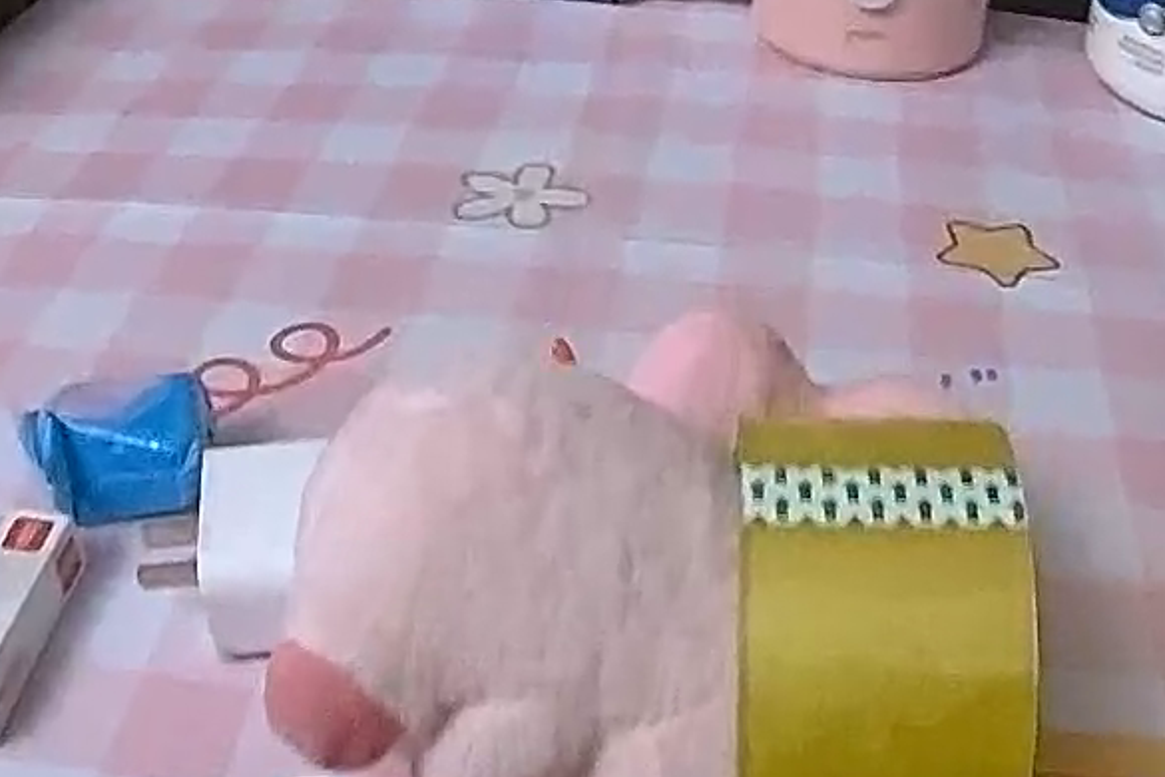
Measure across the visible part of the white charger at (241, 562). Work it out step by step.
True size ≈ 4.6 cm
Edge pixels: (221, 655), (267, 443)
Apparent size = sqrt((267 - 221)^2 + (655 - 443)^2) = 217 px
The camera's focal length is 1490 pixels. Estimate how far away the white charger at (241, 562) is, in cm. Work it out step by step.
Depth = focal length * true size / apparent size = 1490 * 4.6 / 217 = 31.6 cm
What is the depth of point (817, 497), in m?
0.219
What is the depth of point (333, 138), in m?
0.468
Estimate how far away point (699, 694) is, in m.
0.219
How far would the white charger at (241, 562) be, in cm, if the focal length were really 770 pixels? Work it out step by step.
Depth = focal length * true size / apparent size = 770 * 4.6 / 217 = 16.3 cm
